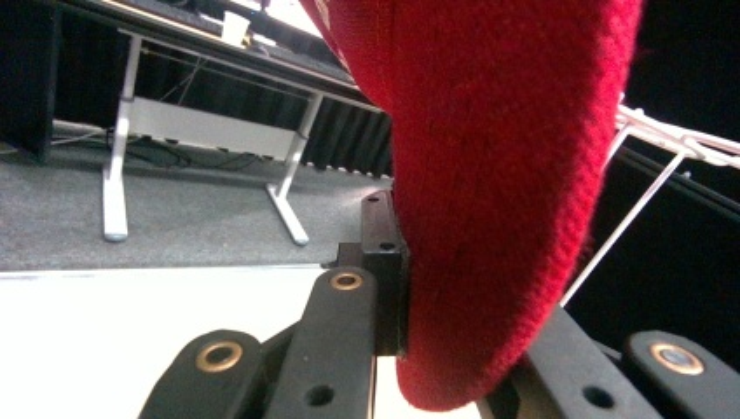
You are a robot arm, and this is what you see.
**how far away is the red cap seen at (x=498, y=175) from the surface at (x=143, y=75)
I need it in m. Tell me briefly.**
Around 1.83 metres, point to point.

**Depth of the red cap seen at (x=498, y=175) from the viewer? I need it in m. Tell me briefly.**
Close to 0.05 metres.

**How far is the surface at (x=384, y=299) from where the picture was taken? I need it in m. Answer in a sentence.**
It's 0.08 metres away.

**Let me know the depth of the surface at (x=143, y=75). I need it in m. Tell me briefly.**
Somewhere near 1.53 metres.

